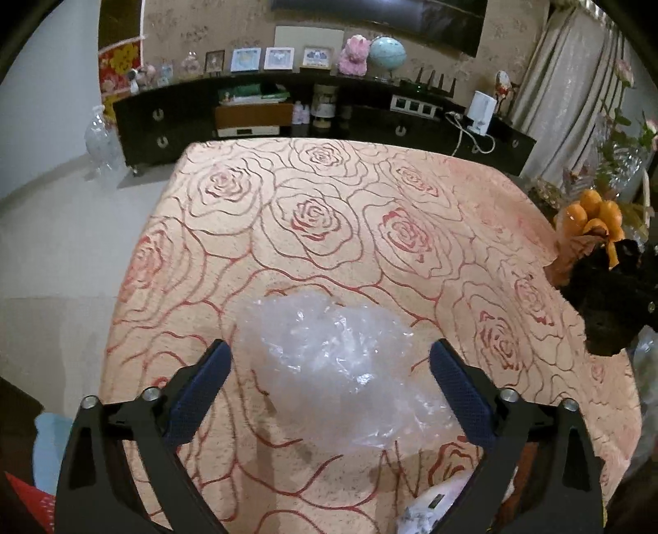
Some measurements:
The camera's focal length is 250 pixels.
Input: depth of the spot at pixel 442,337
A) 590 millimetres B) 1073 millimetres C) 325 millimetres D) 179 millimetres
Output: D
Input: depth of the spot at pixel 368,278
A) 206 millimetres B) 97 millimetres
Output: A
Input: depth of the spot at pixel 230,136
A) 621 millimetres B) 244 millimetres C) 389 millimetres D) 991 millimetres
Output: D
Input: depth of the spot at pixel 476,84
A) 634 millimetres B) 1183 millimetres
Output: B
